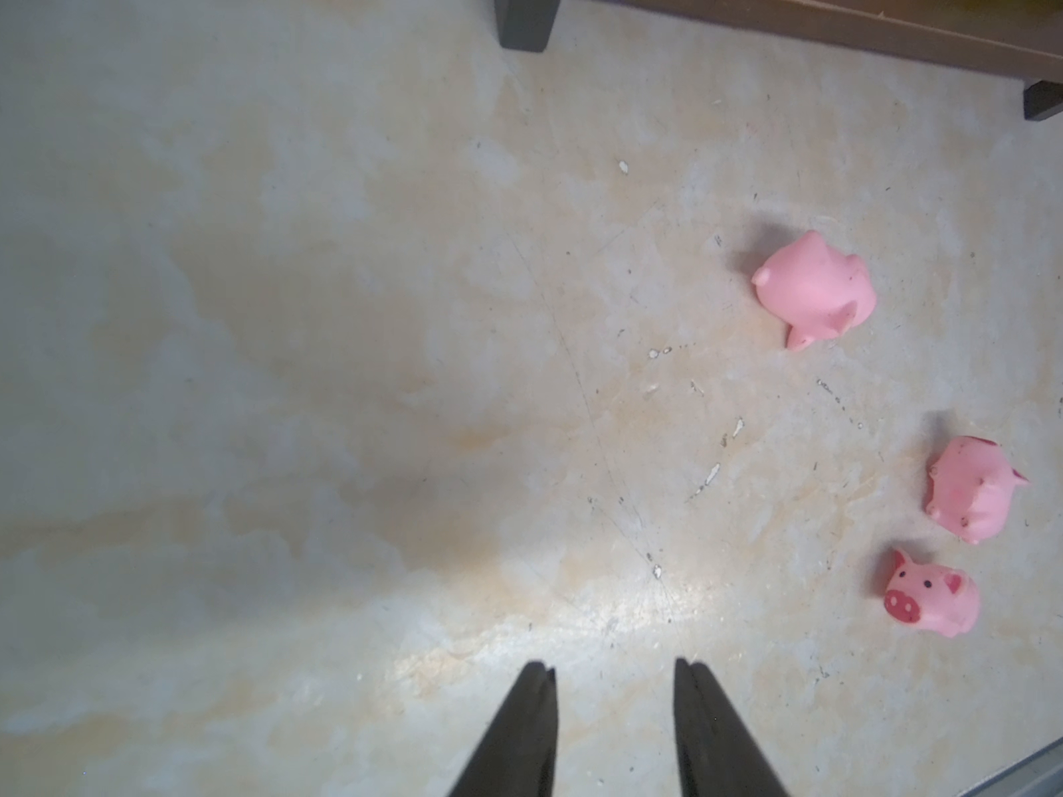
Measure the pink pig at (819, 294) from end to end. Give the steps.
Real size ≈ 3.7 cm
Edges: (790, 244), (842, 333)
Size in pixels = √((842 − 790)² + (333 − 244)²) = 103 px
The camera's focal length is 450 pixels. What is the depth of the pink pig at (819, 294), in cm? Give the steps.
Distance from the camera = focal length × real size ÷ size in pixels = 450 × 3.7 ÷ 103 = 16.2 cm
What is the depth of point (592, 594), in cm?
16.3
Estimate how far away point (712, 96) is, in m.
0.173
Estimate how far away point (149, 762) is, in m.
0.118
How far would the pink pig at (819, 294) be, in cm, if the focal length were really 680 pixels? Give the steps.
Distance from the camera = focal length × real size ÷ size in pixels = 680 × 3.7 ÷ 103 = 24.4 cm
